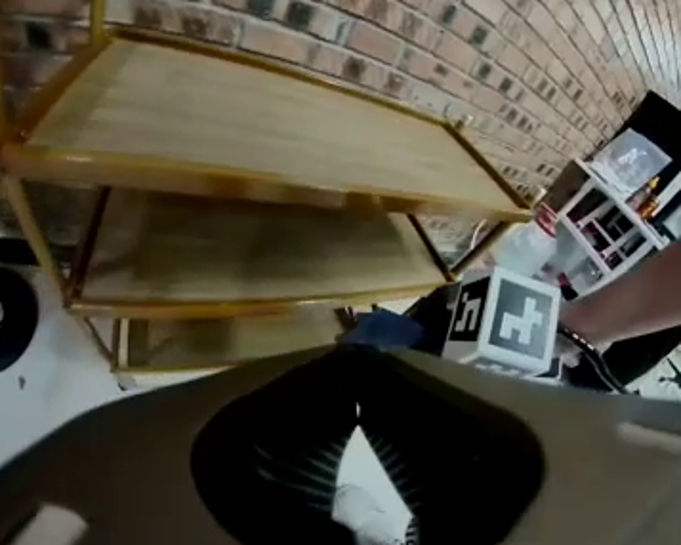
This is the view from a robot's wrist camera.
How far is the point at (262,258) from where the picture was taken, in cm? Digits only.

44.5

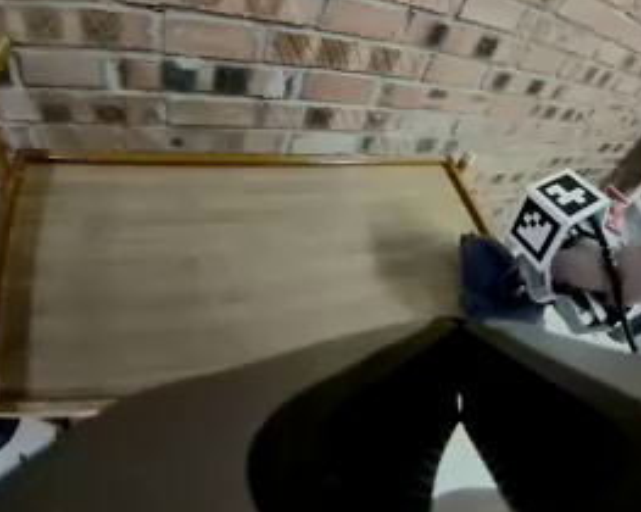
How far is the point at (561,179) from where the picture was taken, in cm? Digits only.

31.8

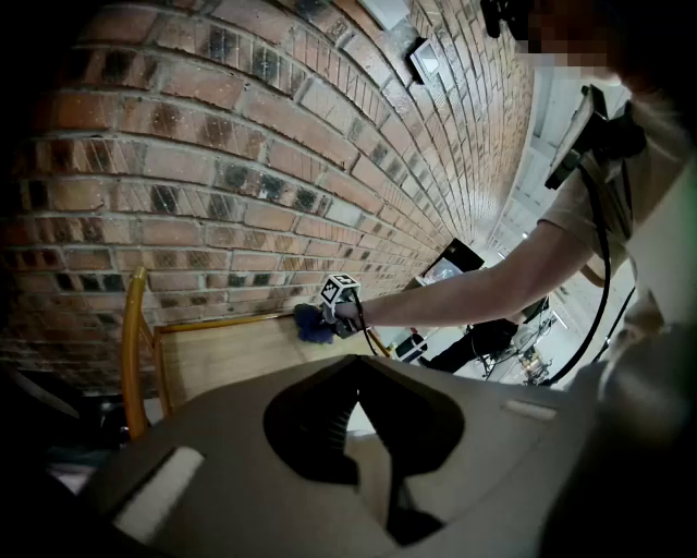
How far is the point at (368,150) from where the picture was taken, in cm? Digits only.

31.7

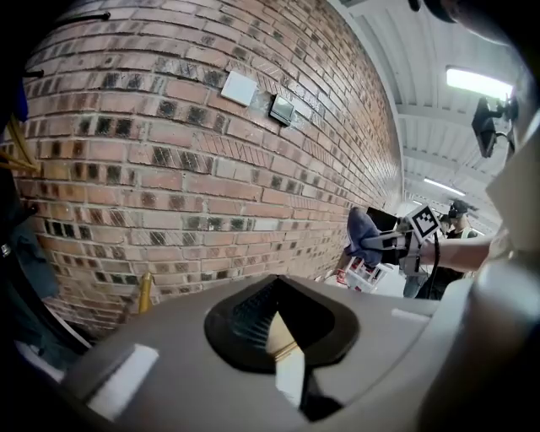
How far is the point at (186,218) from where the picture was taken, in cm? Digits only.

33.8

